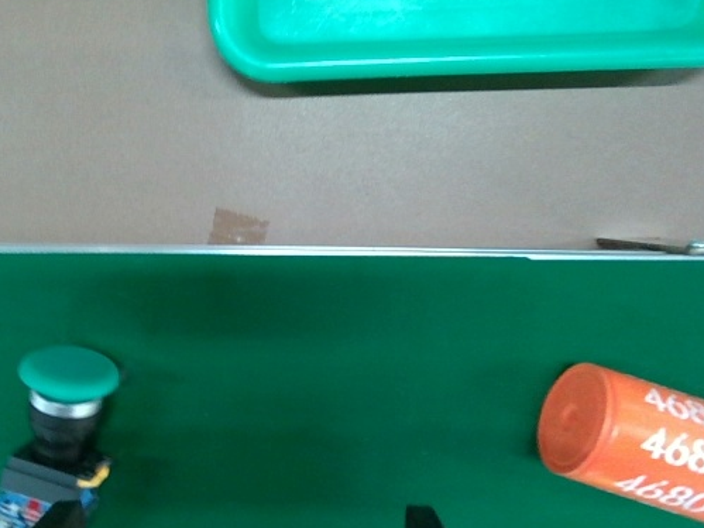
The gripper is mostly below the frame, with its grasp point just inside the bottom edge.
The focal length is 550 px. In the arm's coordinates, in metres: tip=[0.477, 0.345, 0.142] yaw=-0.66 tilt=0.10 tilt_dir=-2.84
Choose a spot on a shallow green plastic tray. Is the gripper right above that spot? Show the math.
Shallow green plastic tray: pixel (280, 28)
Spot straight below the gripper: (268, 421)
Offset right in the picture ~ 0.005 m
Offset up in the picture ~ 0.180 m
Picture right, in the arm's axes = (cos(yaw), sin(yaw)) = (cos(-0.66), sin(-0.66)) = (0.790, -0.613)
Picture up, in the arm's axes = (-sin(yaw), cos(yaw)) = (0.613, 0.790)
Move = offset right * picture right + offset up * picture up = 0.005 * (0.790, -0.613) + 0.180 * (0.613, 0.790) = (0.114, 0.139) m
Target = tip + move = (0.477, 0.345) + (0.114, 0.139) = (0.591, 0.484) m
Distance to move = sqrt(0.114**2 + 0.139**2) = 0.180 m
Lined up (within 0.02 m)? 0.180 >= 0.02, so no
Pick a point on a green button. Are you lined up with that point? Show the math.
Green button: pixel (71, 374)
Spot straight below the gripper: (268, 421)
Offset right in the picture ~ -0.082 m
Offset up in the picture ~ 0.025 m
Picture right, in the arm's axes = (cos(yaw), sin(yaw)) = (cos(-0.66), sin(-0.66)) = (0.790, -0.613)
Picture up, in the arm's axes = (-sin(yaw), cos(yaw)) = (0.613, 0.790)
Move = offset right * picture right + offset up * picture up = -0.082 * (0.790, -0.613) + 0.025 * (0.613, 0.790) = (-0.049, 0.070) m
Target = tip + move = (0.477, 0.345) + (-0.049, 0.070) = (0.428, 0.415) m
Distance to move = sqrt((-0.049)**2 + 0.070**2) = 0.085 m
Lined up (within 0.02 m)? 0.085 >= 0.02, so no
